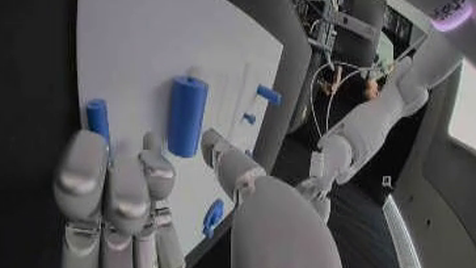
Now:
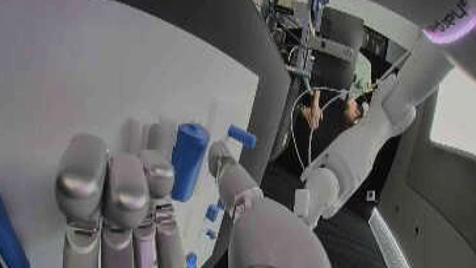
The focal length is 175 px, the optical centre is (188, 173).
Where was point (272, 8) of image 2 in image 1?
out of view
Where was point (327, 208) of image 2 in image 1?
[340, 173]
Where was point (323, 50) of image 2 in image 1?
[345, 26]
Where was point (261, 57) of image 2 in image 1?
[284, 27]
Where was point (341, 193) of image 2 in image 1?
[355, 161]
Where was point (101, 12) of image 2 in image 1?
out of view
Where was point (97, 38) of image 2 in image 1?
[172, 3]
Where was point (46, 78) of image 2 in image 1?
[137, 26]
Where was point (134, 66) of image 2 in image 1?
[195, 27]
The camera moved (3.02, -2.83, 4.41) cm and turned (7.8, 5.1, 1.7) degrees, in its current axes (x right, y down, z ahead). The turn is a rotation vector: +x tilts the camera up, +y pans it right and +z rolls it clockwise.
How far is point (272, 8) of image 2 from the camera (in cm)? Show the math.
Match in image 1: out of view, so can't triangulate
Depth by eye ≈ 102.0 cm
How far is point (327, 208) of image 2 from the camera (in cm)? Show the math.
Match in image 1: (340, 173)
Lens distortion: too large to triangulate
Depth by eye ≈ 32.8 cm
